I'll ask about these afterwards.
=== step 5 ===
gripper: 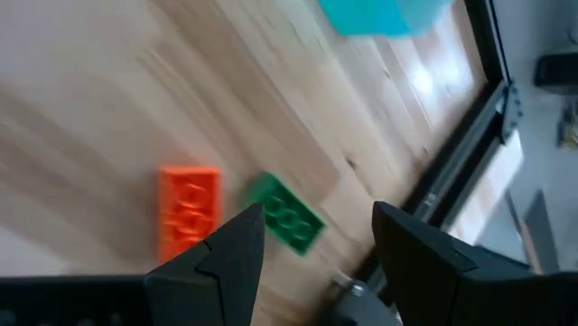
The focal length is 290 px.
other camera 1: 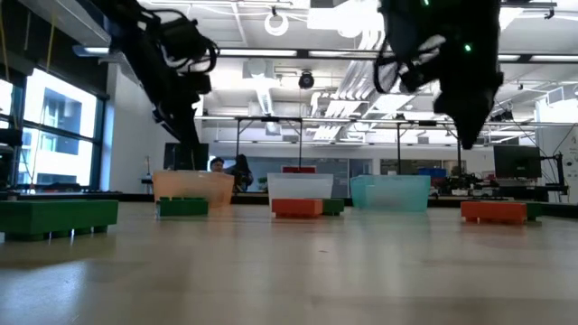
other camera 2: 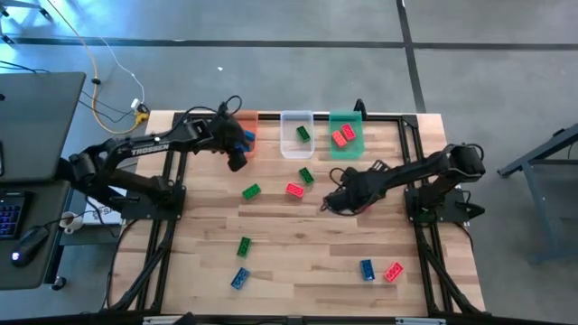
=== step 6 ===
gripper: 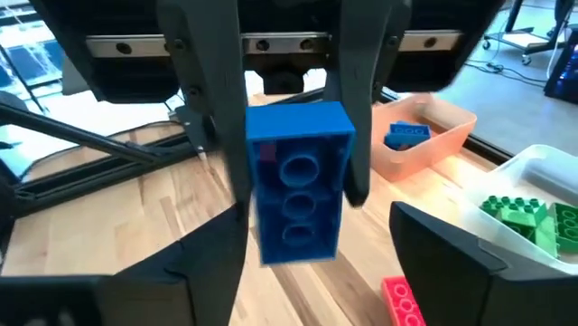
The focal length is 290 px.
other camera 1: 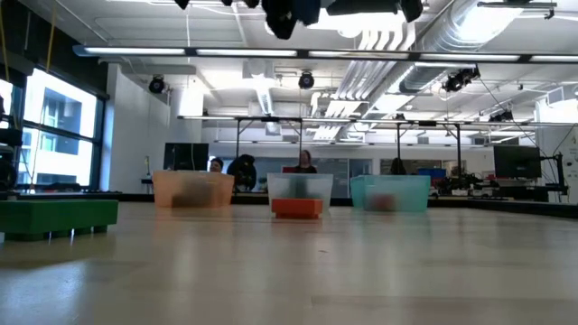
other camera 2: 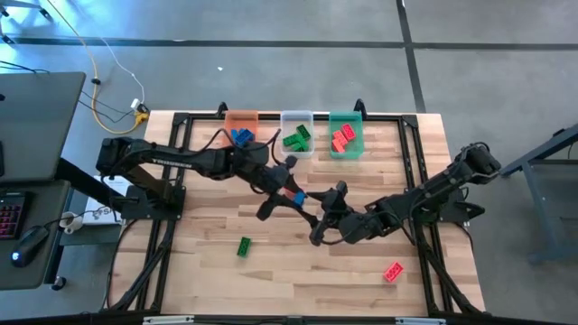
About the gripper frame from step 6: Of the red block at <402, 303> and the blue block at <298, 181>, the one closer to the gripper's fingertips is the blue block.
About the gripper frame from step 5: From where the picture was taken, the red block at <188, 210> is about 0.173m away.
